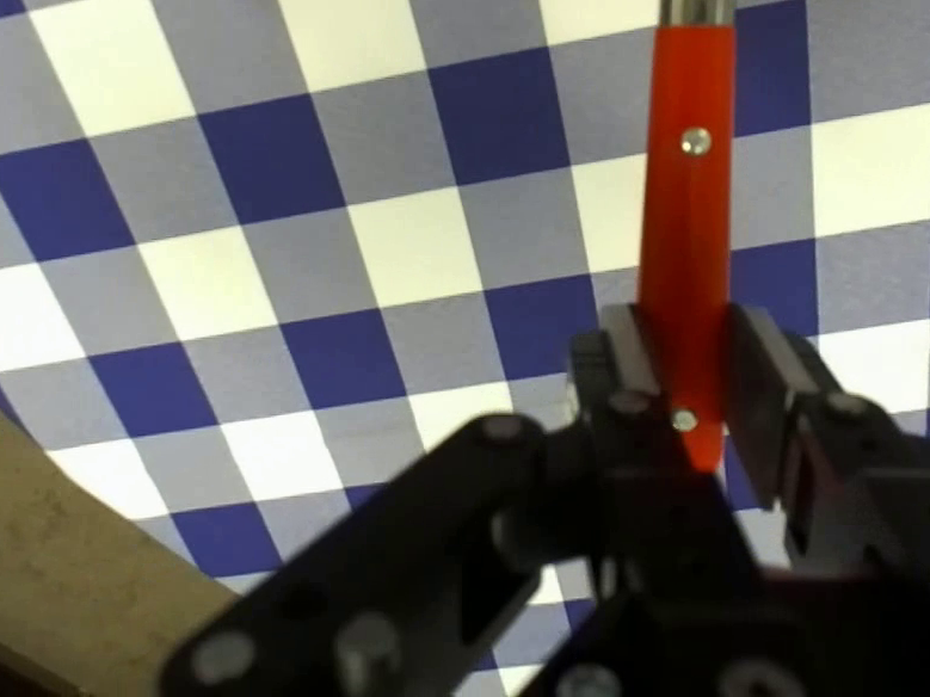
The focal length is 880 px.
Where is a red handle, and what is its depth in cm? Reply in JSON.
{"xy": [687, 215], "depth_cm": 15.5}
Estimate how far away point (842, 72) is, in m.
0.283
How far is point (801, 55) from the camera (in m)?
0.280
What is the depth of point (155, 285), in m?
0.333
